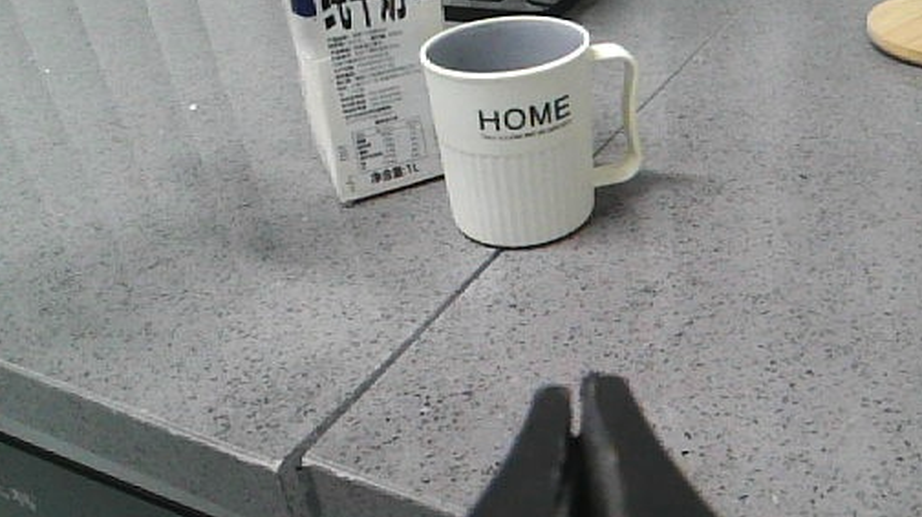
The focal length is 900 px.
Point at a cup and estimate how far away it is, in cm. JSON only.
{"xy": [509, 79], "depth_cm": 40.2}
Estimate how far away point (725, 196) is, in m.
0.486
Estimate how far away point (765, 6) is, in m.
0.756
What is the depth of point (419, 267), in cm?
45.0
